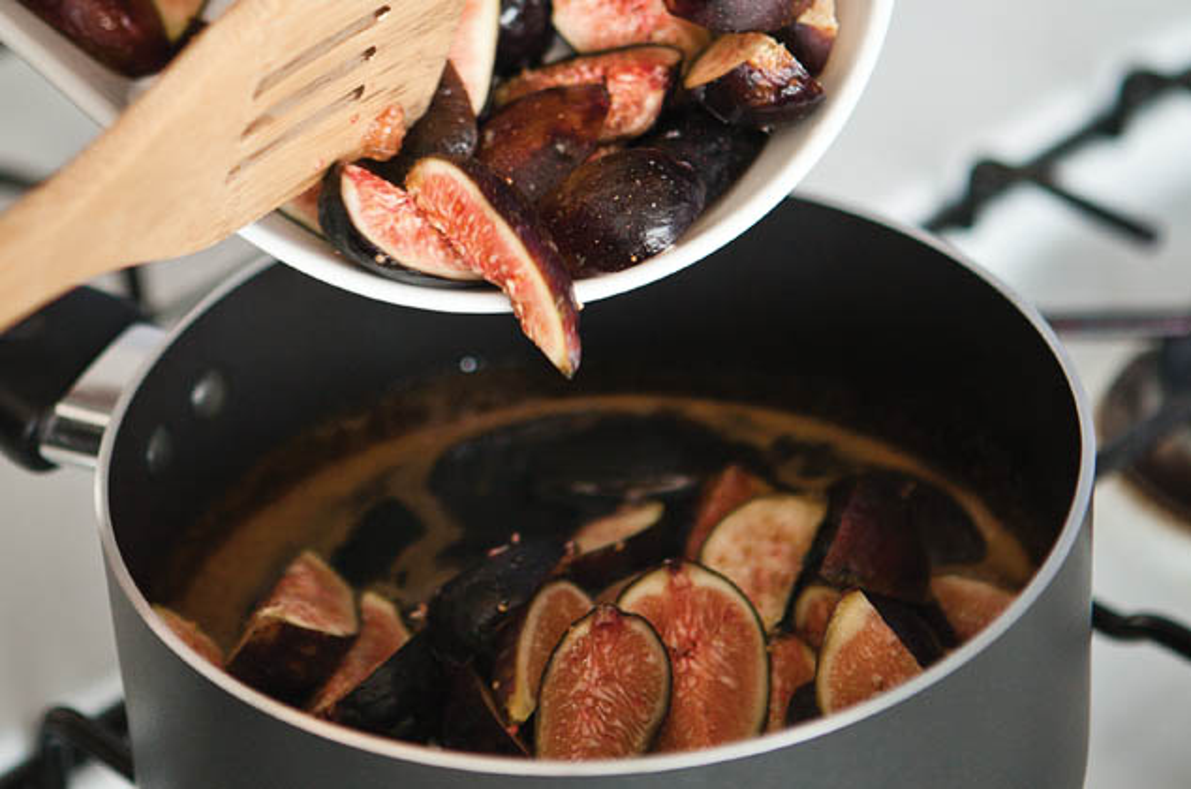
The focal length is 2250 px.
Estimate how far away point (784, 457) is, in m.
0.603
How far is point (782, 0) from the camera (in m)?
0.472
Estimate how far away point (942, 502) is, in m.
0.572
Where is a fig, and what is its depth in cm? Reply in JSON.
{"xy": [504, 248], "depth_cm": 45.5}
